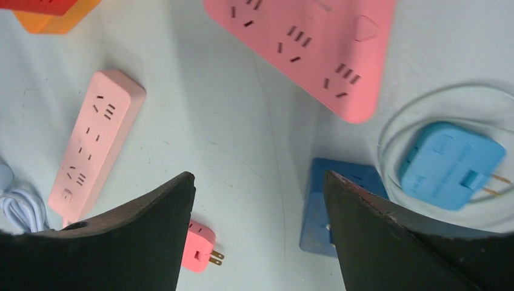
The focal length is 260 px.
Lining my fingers up with the pink power strip near (114, 95) takes a sideways move of 14cm left.
Ignoring sideways offset, the pink power strip near (114, 95) is ahead of the fingertips along the gripper's axis by 11cm.
